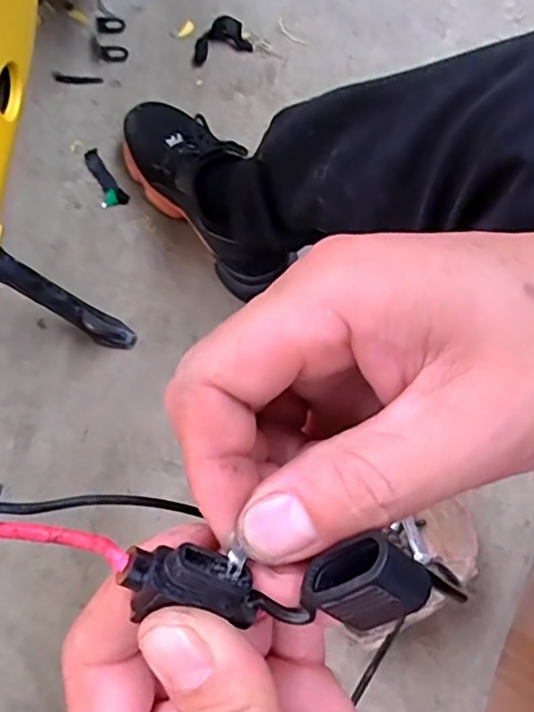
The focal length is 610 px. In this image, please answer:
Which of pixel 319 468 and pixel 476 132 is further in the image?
pixel 476 132

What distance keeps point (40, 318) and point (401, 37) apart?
1.956ft

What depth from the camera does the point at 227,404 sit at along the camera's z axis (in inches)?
5.70

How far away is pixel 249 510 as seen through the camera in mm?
142

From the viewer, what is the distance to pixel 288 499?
0.141m

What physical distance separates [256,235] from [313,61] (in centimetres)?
36.2

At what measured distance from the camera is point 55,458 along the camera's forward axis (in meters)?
0.638

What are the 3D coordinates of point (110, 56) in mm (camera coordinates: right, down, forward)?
(-202, -387, 775)

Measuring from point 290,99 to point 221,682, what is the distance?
76.0cm

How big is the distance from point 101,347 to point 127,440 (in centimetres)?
10.7

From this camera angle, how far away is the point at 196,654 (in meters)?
0.135

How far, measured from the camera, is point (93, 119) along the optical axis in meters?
0.751

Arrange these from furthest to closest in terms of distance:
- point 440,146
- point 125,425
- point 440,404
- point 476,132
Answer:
point 125,425
point 440,146
point 476,132
point 440,404

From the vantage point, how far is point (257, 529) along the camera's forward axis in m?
0.141

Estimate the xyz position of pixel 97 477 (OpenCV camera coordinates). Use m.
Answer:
(-0.176, 0.127, 0.639)

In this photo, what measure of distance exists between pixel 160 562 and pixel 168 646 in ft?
0.057

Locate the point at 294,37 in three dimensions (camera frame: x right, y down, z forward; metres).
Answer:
(0.036, -0.423, 0.798)

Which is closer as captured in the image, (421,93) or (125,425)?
(421,93)

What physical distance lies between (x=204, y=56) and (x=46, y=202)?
28.2cm

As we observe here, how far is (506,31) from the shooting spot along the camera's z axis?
32.82 inches

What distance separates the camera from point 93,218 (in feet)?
2.370

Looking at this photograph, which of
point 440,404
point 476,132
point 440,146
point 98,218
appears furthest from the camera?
point 98,218

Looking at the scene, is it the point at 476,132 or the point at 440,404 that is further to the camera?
the point at 476,132
